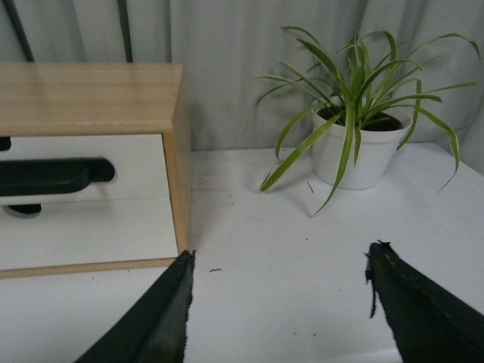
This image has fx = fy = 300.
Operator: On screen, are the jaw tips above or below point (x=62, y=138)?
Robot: In the shot, the jaw tips are below point (x=62, y=138).
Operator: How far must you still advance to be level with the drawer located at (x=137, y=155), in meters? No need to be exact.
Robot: Close to 0.20 meters.
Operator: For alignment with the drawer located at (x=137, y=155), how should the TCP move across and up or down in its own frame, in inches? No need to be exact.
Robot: To center the drawer located at (x=137, y=155) on the tool axis, the gripper moves 5 inches left and 2 inches down.
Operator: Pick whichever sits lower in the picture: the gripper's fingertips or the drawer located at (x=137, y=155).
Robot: The gripper's fingertips are lower in the picture.
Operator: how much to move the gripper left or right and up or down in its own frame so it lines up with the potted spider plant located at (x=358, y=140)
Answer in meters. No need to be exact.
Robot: The sideways and vertical offset from the gripper's axis to the potted spider plant located at (x=358, y=140) is 0.17 meters right and 0.10 meters down.
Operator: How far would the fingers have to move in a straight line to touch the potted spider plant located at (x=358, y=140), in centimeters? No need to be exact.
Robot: I estimate 41 centimeters.
